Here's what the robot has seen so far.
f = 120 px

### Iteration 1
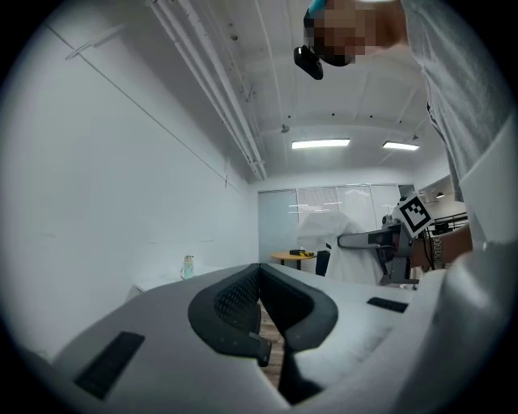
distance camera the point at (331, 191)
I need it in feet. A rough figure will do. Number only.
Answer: 10

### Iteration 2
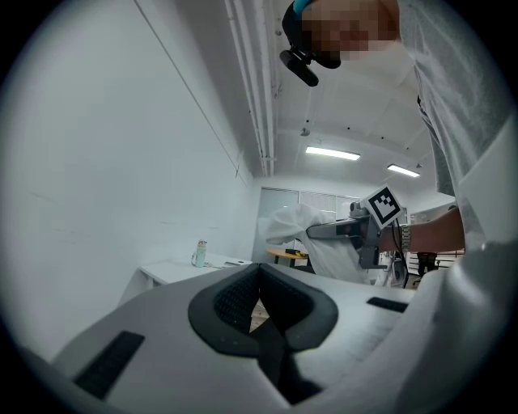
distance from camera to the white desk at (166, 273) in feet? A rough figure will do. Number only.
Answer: 2
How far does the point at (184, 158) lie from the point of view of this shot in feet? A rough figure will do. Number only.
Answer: 3
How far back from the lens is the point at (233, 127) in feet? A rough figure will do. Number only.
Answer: 6
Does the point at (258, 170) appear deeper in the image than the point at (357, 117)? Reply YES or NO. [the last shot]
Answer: YES
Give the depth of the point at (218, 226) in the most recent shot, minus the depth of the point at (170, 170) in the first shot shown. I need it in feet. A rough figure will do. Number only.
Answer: 2
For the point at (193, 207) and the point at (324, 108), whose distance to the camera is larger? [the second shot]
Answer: point at (324, 108)
